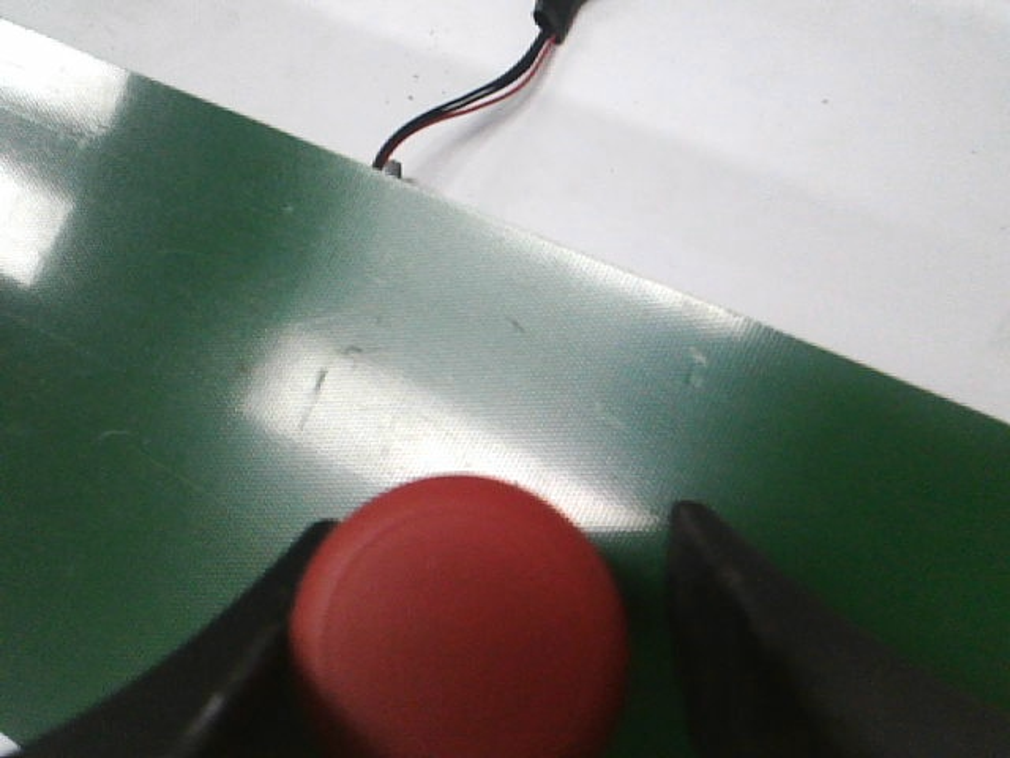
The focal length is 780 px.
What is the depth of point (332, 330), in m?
0.18
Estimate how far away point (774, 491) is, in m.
0.15
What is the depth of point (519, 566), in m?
0.10
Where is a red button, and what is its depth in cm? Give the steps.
Location: (458, 619)
Edge pixels: (292, 617), (624, 617)
Apparent span = 624 − 292 = 332 px
Actual span ≈ 4.1 cm
Distance = focal length × actual span / apparent span = 780 × 4.1 / 332 = 9.6 cm
